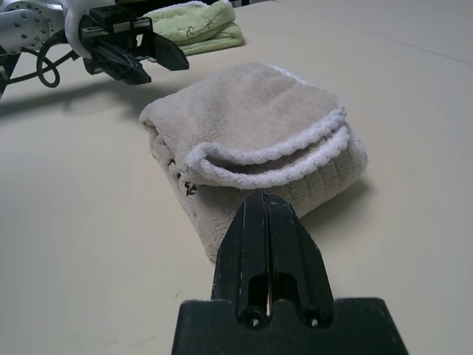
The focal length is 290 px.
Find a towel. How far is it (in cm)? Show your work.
Pixel: (252, 127)
Edges: (173, 186), (339, 102)
Apparent size = √((339 − 173)² + (186 − 102)²) = 186 px
True size ≈ 13.4 cm
Distance = focal length × true size ÷ apparent size = 290 × 13.4 ÷ 186 = 20.9 cm
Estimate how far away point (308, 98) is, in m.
0.194
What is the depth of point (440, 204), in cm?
20.7
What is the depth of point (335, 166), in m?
0.177
